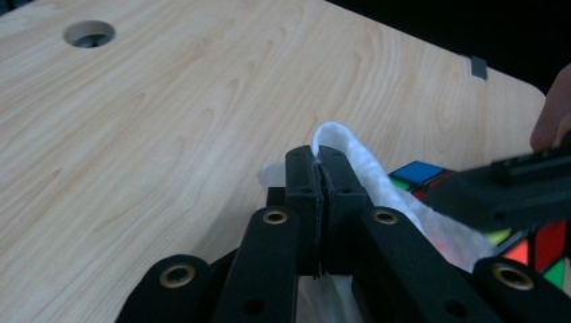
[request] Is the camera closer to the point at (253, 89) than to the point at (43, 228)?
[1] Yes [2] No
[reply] 2
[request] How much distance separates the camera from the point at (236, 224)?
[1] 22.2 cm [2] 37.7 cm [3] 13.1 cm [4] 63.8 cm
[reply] 1
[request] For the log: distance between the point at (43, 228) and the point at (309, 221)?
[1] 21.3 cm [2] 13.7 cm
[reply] 1
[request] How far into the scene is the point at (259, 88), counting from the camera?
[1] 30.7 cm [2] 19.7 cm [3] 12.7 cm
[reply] 1
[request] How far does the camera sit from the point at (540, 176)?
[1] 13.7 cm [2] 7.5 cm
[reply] 2
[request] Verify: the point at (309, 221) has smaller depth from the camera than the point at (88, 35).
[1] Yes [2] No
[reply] 1
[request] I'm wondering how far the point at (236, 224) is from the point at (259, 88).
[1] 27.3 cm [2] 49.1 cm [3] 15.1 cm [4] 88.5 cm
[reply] 3
